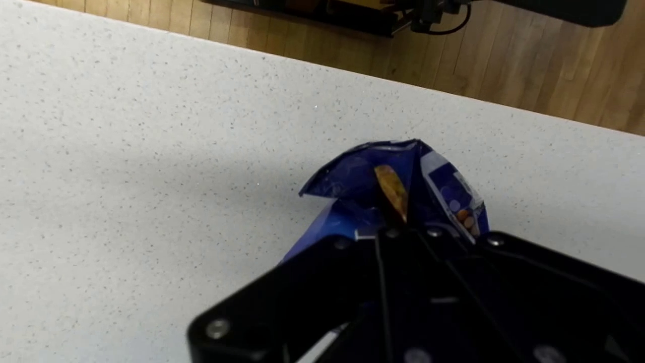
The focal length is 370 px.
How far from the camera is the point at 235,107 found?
1.198ft

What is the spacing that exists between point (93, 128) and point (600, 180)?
0.57 metres

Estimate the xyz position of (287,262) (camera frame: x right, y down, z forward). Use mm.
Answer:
(-11, 25, 112)

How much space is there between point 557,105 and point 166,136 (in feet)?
4.44

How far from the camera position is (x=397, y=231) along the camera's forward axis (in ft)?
0.42

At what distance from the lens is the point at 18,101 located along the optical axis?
0.34 metres

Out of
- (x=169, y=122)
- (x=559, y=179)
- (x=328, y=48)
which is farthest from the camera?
(x=328, y=48)

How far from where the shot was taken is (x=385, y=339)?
7.4 cm

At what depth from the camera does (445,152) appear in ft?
1.36

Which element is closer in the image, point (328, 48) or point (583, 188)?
point (583, 188)

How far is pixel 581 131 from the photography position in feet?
1.42

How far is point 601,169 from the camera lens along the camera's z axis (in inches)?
17.74

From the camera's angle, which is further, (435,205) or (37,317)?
(37,317)

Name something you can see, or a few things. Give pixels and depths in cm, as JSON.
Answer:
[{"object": "packet", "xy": [347, 173], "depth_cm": 16.5}]

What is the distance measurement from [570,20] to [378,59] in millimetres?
800

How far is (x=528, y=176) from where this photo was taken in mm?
439

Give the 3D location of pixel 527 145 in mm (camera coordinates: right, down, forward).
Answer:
(234, -41, 427)

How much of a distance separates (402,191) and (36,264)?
40.0 cm
